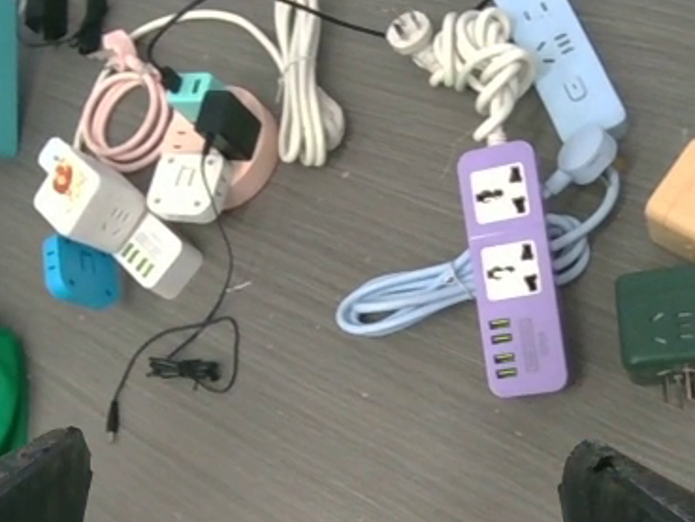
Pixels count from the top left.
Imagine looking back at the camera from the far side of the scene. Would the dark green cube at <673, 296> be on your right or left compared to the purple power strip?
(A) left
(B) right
A
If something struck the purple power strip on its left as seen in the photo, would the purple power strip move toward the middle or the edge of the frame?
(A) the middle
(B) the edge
B
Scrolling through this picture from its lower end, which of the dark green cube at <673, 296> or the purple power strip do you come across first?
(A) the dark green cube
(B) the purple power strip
A
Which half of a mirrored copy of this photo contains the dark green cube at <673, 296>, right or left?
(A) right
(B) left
B
